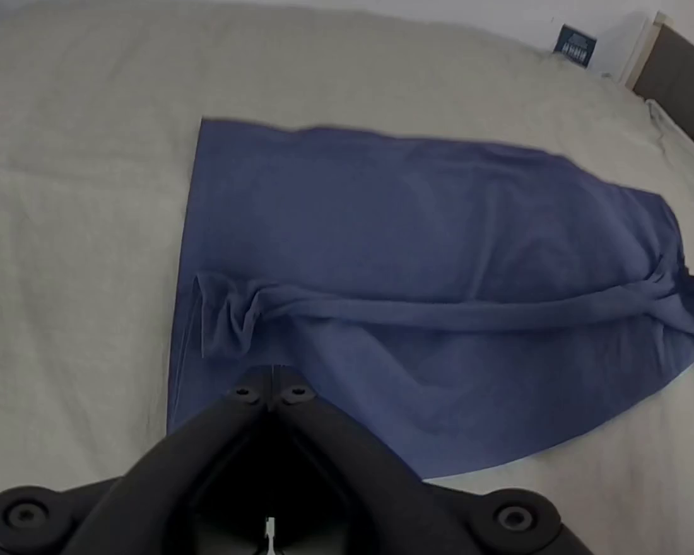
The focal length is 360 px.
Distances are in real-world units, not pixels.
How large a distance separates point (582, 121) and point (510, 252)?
1.593 feet

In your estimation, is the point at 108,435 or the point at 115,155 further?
the point at 115,155

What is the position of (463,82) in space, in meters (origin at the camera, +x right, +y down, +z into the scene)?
(0.209, -0.311, 0.524)

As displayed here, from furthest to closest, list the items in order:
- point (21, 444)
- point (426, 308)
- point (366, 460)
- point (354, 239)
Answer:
1. point (354, 239)
2. point (426, 308)
3. point (21, 444)
4. point (366, 460)

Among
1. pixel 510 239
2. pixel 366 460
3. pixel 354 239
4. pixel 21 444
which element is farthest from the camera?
pixel 510 239

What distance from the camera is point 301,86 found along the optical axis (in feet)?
1.329

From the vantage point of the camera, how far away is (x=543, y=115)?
0.530m

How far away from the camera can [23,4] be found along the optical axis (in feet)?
1.572

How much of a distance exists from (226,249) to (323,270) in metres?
0.073

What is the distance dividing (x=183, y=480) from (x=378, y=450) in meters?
0.041

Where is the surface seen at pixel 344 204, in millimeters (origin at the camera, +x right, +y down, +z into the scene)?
(-1, -62, 302)

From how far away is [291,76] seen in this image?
41.6 centimetres

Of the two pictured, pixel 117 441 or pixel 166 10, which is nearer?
pixel 117 441

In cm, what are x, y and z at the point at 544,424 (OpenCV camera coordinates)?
(15.2, 11.5, 23.8)

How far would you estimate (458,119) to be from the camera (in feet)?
1.438

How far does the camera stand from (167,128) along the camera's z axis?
0.303m

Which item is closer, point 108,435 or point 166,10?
point 108,435

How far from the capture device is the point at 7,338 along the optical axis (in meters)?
0.166

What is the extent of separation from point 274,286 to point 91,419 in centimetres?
14.8

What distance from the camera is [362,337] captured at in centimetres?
23.5

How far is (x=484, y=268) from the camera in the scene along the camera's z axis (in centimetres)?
29.9

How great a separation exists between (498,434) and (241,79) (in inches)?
18.05

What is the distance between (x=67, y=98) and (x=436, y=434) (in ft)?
1.640
